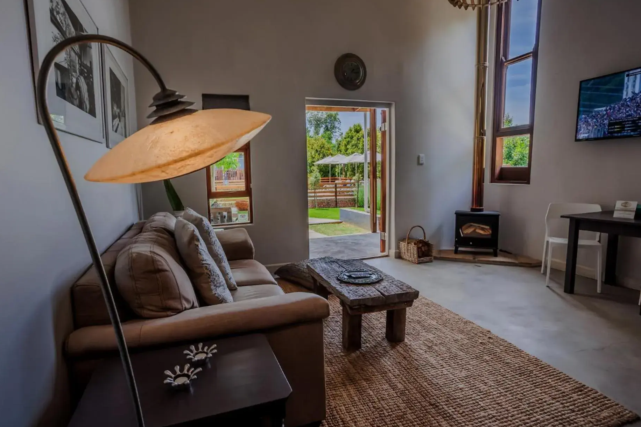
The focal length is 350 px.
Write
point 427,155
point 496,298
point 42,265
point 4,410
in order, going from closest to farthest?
point 4,410 → point 42,265 → point 496,298 → point 427,155

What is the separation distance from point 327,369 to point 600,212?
9.92 ft

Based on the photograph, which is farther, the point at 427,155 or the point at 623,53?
the point at 427,155

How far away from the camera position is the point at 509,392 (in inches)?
73.2

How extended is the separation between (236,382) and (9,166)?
86 cm

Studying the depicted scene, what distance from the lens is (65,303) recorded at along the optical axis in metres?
1.23

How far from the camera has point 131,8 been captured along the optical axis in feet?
11.2

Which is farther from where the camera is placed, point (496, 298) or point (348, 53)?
point (348, 53)

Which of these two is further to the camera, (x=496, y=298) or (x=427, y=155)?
(x=427, y=155)

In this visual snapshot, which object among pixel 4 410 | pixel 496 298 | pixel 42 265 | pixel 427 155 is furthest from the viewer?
pixel 427 155

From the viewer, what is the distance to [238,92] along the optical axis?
12.5ft

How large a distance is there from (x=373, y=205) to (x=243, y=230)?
9.79 feet

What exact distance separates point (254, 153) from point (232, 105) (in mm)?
551

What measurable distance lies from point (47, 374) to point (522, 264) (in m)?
4.48

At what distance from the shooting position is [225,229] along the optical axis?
3676 millimetres

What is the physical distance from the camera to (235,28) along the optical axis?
3734mm

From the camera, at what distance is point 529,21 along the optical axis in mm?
4377

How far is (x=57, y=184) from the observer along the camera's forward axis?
1.23 meters

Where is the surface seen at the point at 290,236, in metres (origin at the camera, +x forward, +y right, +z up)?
(4.13, -0.36, -0.27)

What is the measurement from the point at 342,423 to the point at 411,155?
143 inches

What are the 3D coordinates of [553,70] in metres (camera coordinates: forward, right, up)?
(4.03, 2.57, 1.59)

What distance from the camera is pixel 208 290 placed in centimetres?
170

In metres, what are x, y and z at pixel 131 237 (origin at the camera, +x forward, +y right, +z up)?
(2.15, -1.17, -0.15)
